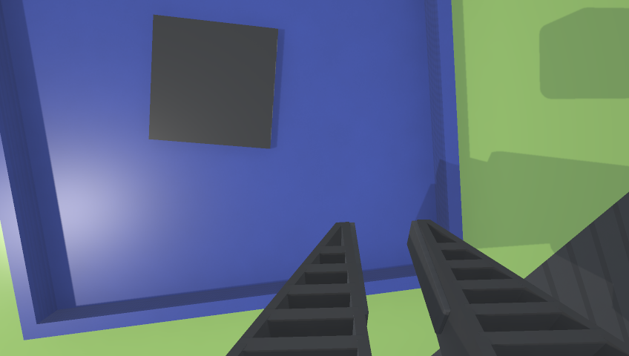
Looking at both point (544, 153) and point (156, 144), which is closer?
point (156, 144)

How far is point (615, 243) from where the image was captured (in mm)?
210

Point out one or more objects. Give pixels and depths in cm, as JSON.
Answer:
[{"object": "tray", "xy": [211, 206], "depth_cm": 18.3}, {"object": "tile", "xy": [212, 82], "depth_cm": 17.2}]

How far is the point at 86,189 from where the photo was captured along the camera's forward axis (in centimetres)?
17.6

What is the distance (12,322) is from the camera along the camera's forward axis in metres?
0.182

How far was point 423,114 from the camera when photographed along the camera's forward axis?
188 mm

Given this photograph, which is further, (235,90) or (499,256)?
(499,256)

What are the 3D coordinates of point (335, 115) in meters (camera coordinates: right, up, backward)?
(0.012, 0.037, -0.184)

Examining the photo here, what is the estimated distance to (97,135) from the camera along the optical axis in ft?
0.571

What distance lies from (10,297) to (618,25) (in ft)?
1.315

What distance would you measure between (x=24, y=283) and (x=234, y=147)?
0.128 metres

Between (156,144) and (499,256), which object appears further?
(499,256)

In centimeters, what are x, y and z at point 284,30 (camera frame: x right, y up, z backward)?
(-1.7, 8.3, -17.7)

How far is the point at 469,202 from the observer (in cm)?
19.9

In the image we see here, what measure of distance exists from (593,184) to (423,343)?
151mm

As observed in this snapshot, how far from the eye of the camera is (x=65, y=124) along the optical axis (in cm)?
17.2

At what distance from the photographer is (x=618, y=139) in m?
0.203

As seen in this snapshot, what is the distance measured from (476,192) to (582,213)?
75mm
